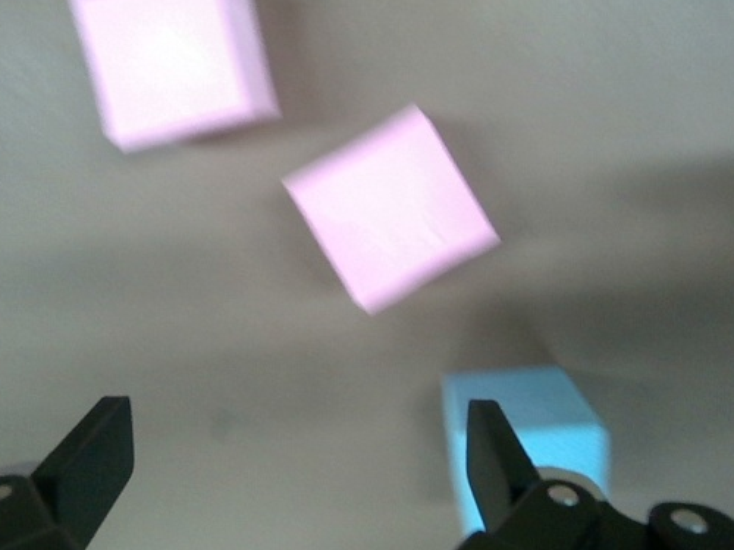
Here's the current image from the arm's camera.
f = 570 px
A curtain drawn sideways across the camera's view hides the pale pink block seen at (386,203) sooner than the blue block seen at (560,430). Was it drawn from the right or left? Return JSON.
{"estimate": "left"}

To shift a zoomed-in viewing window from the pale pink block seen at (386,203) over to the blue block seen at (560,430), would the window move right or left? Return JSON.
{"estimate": "right"}

